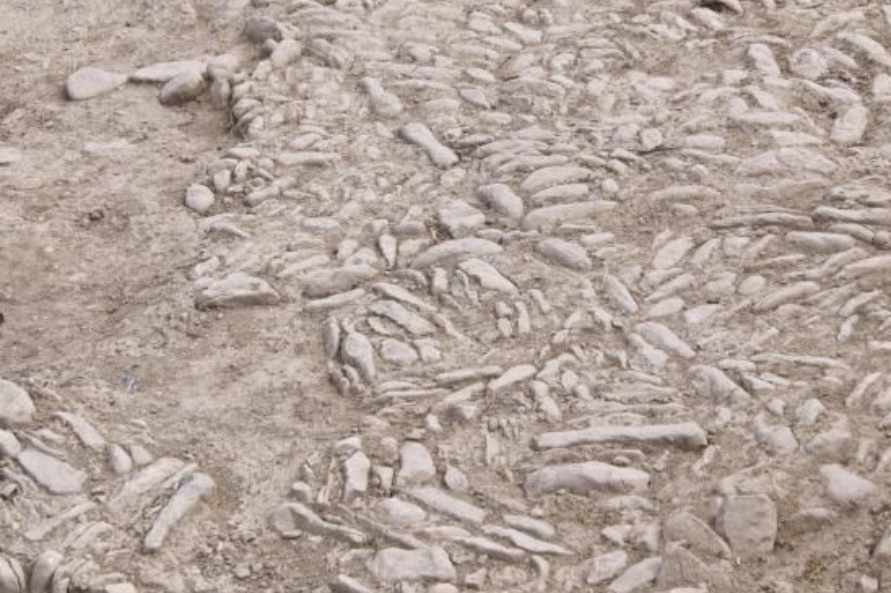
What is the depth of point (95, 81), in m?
5.32
